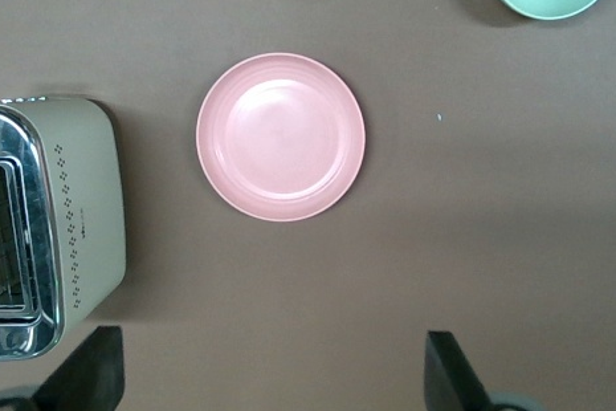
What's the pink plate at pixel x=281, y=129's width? ~20.0 cm
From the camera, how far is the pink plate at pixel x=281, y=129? ~62.0 cm
